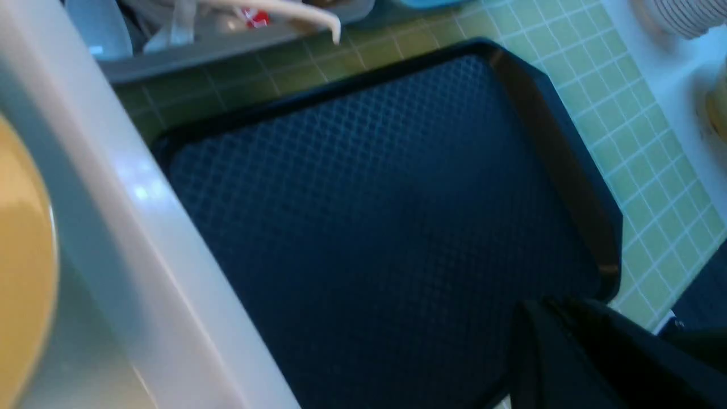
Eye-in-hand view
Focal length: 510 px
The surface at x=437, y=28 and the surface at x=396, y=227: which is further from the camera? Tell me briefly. the surface at x=437, y=28
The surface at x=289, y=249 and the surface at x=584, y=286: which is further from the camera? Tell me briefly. the surface at x=584, y=286
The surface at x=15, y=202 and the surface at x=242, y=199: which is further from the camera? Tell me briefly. the surface at x=242, y=199
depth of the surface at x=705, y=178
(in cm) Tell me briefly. Estimated at 68.8 centimetres.
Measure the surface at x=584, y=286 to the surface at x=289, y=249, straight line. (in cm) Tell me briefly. About 31.2 centimetres, straight-line.
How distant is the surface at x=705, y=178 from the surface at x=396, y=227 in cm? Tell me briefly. Straight line: 50.3 centimetres.
